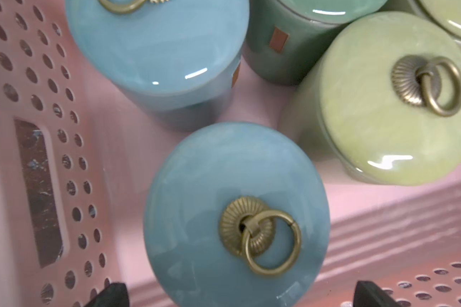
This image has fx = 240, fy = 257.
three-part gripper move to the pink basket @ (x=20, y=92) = left by 4.3 in, up by 2.4 in, forward by 2.3 in
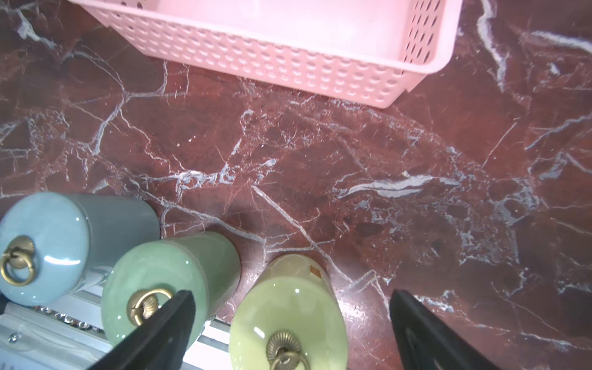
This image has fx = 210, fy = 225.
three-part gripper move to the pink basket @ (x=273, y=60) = left by 0.7 in, up by 3.8 in, forward by 6.5 in
